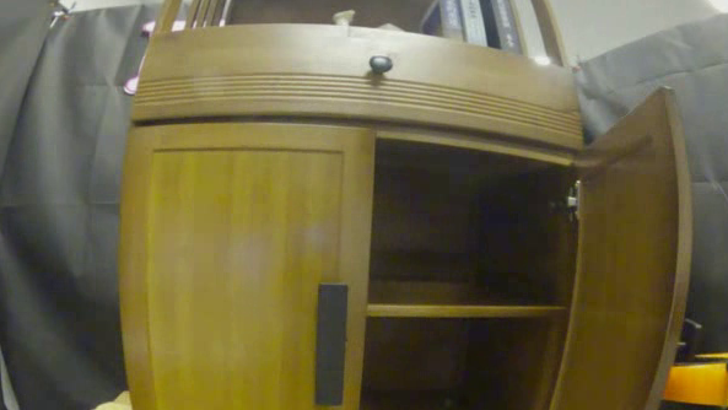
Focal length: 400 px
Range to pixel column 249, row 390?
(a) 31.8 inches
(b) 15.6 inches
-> (b)
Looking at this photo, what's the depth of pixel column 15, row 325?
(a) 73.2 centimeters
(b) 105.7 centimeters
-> (a)
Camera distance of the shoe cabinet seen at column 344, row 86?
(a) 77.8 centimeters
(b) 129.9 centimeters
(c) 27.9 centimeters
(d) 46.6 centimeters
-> (d)
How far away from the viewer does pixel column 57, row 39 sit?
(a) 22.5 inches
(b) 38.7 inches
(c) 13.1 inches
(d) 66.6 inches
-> (b)
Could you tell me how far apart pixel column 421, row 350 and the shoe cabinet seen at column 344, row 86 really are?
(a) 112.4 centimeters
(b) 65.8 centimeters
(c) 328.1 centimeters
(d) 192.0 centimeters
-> (b)
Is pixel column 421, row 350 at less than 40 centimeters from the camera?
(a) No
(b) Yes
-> (a)
